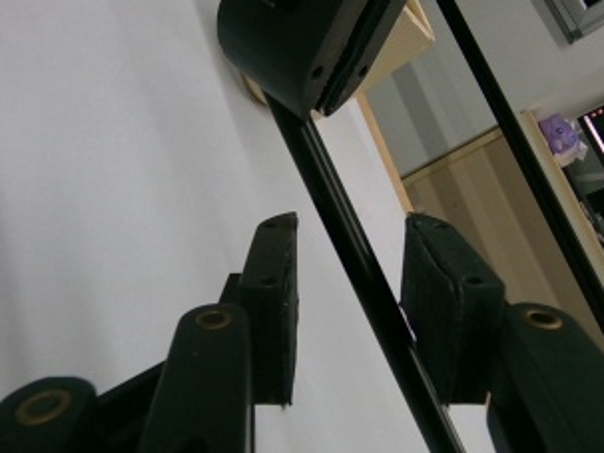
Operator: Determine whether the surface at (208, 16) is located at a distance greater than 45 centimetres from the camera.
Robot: No.
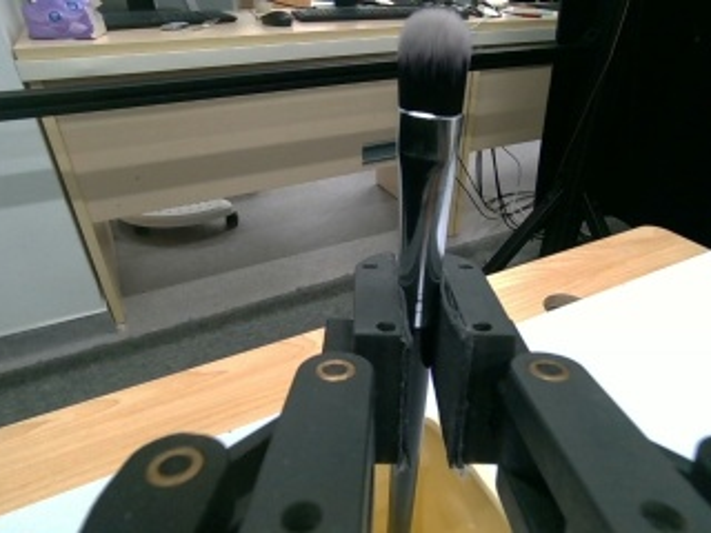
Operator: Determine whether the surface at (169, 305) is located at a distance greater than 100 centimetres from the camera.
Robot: Yes.
